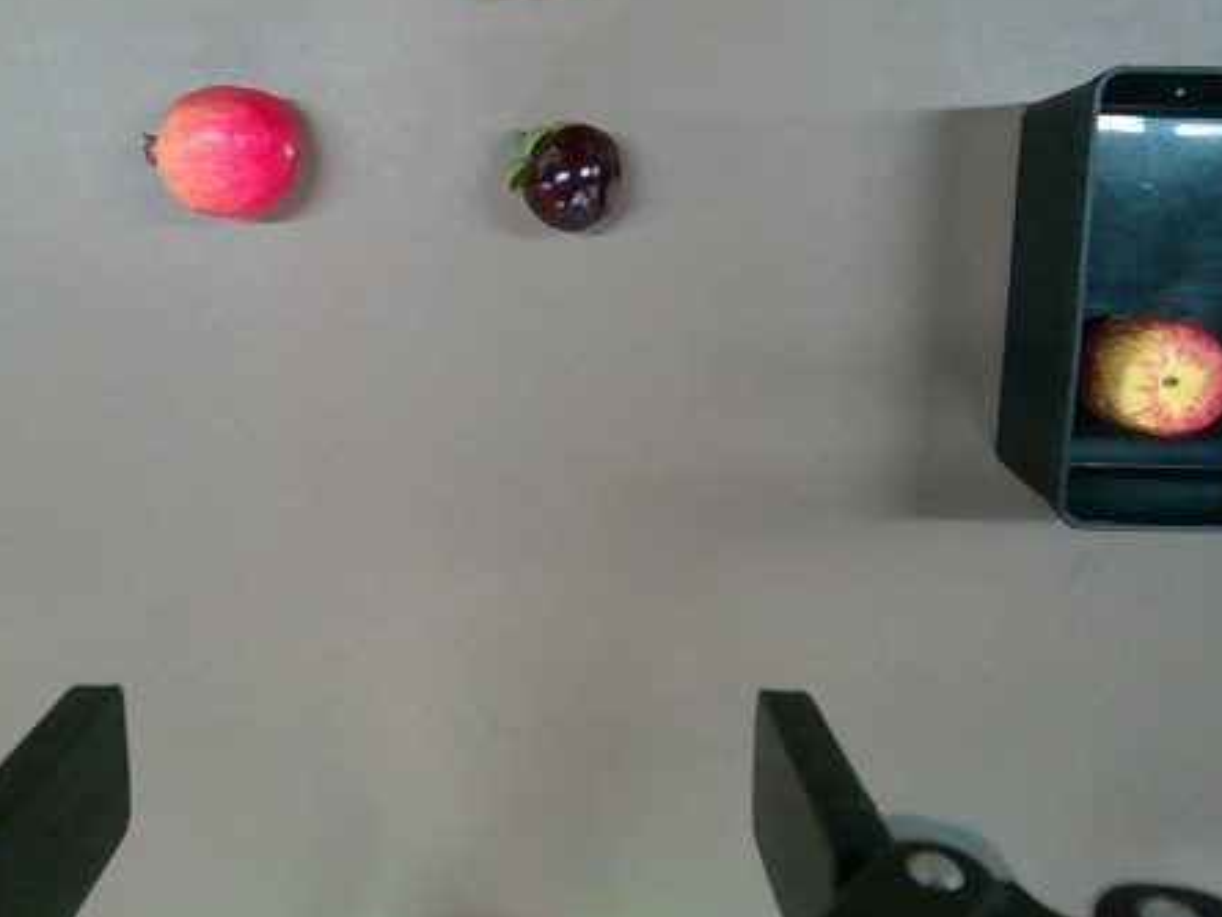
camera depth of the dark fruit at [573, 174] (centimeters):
60
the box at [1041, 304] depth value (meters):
0.60
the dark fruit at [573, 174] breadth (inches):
2
